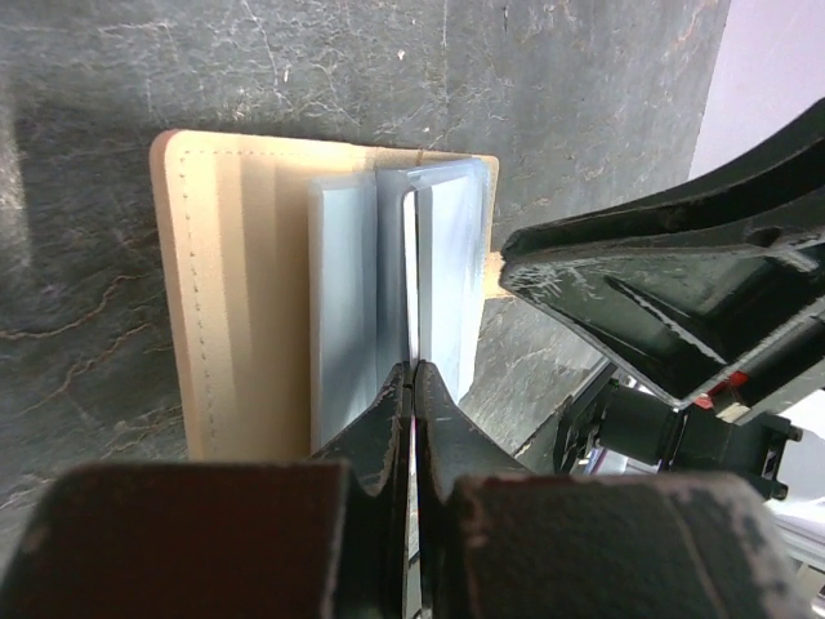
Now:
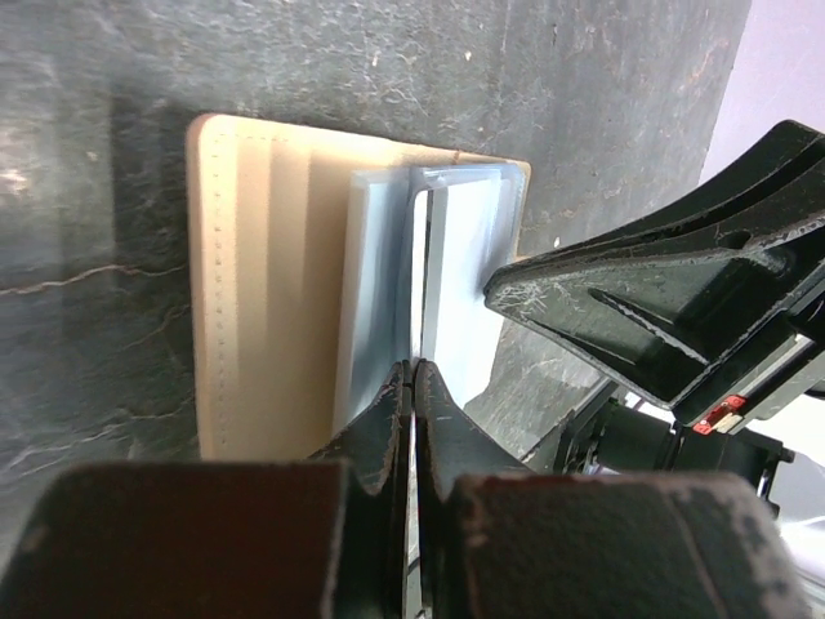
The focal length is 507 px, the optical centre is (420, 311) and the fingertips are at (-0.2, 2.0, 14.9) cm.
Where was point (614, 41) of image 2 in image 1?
[579, 16]
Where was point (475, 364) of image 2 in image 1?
[462, 364]
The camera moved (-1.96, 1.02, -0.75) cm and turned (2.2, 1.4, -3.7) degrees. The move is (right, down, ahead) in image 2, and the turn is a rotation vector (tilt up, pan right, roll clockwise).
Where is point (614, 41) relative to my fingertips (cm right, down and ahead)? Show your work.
Match in image 1: (579, 16)
Lens distortion: small
Without the rotation = (579, 16) rotated by (-2.2, -1.4, 3.7) degrees = (580, 54)
Shift in x = 580 − 614 = -34 px
Pixels from centre = 580 − 420 = 160 px
Depth = (focal length × move right − pixels from centre × move ahead) ÷ shift = (507 × (-1.96) − 160 × (-0.75)) ÷ (-34) = (-993.72 − (-120)) ÷ (-34) = -873.72 ÷ (-34) = 25.7 cm
Right of the camera ≈ 10.0 cm
Down from the camera ≈ -13.8 cm
Offset = (right, down, depth) − fingertips = (10.0, -13.8, 25.7) − (-0.2, 2.0, 14.9) = (10.2, -15.8, 10.8) cm
Between the fingers? no
